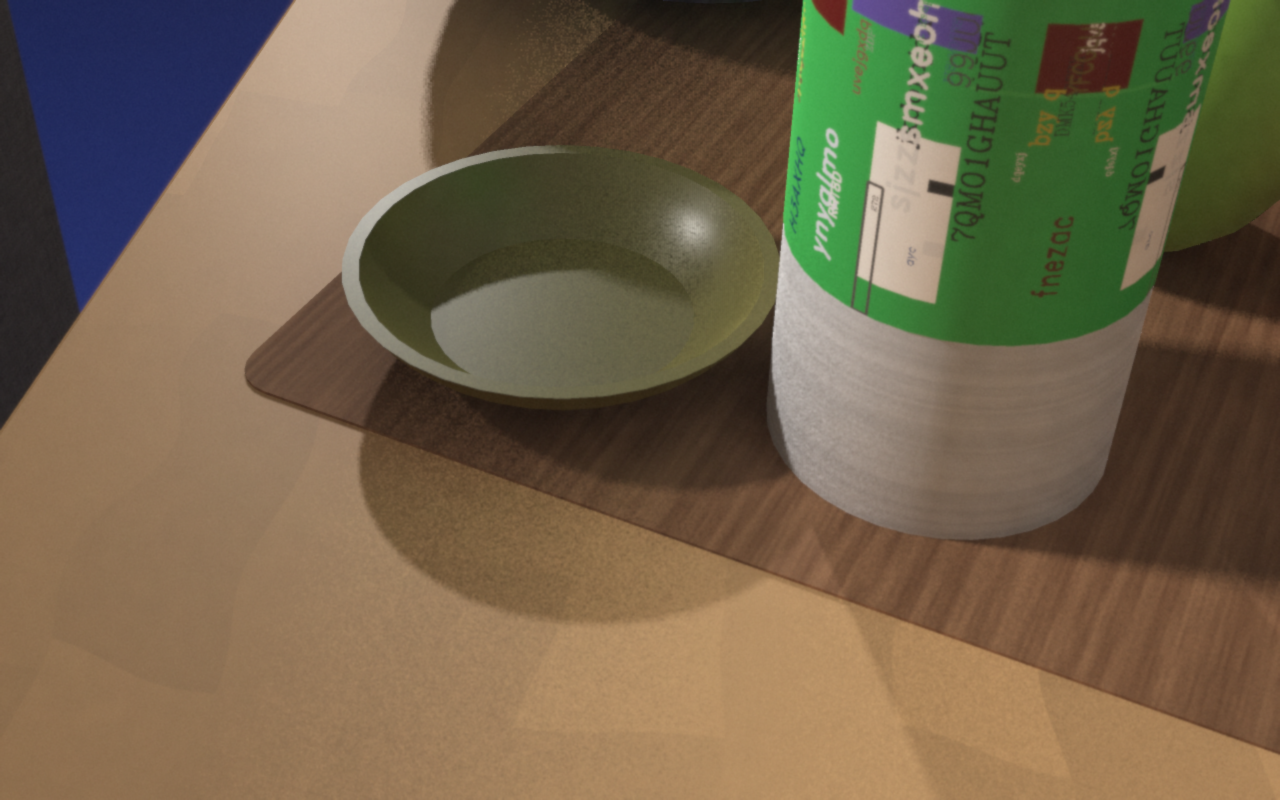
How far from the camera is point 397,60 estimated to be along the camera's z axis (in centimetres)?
39.7

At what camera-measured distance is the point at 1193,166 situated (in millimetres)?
304

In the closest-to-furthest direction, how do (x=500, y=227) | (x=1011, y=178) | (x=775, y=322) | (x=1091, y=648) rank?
(x=1011, y=178) → (x=1091, y=648) → (x=775, y=322) → (x=500, y=227)

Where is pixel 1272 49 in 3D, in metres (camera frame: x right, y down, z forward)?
(0.111, -0.062, 0.299)

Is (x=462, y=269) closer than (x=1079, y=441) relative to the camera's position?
No

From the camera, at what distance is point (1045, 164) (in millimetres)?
231

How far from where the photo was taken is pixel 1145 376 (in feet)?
1.021

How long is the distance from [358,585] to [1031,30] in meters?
0.131

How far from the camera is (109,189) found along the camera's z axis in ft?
6.781

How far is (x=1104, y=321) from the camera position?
254mm

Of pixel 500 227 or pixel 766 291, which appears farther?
pixel 500 227

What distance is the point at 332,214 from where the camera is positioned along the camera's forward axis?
34.7 cm

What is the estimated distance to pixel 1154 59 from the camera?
22.5 cm

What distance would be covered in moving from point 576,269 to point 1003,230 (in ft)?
0.354

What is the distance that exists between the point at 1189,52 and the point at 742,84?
0.564 feet

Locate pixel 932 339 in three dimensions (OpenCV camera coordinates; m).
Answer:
(0.044, -0.009, 0.253)

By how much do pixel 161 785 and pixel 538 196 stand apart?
144 millimetres
